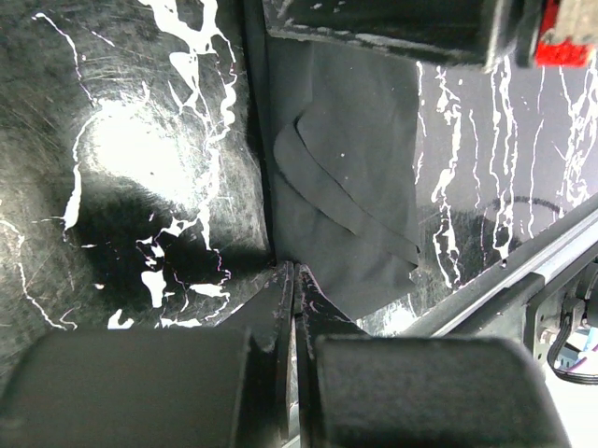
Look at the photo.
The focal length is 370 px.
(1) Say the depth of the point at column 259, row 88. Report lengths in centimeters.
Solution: 13.1 cm.
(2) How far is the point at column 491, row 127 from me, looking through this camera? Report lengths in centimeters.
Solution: 22.0 cm.
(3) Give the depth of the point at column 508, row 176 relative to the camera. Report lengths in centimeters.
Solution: 24.2 cm.
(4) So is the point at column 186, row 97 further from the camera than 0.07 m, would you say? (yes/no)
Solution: Yes.
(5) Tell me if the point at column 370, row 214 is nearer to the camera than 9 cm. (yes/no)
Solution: No.
